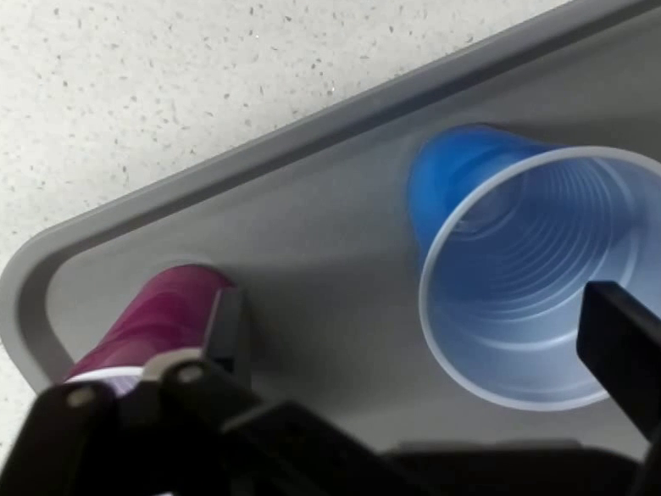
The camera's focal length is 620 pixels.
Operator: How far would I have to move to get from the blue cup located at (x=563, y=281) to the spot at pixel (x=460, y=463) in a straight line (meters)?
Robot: 0.194 meters.
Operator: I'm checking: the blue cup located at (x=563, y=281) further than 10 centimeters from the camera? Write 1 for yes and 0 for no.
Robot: 1
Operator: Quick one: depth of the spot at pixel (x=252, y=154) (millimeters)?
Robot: 296 millimeters.
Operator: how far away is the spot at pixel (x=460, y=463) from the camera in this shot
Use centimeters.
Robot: 9.6 centimeters.
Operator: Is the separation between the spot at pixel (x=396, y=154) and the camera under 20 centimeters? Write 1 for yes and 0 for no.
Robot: 0
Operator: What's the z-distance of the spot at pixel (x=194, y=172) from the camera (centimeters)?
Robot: 29.7 centimeters.
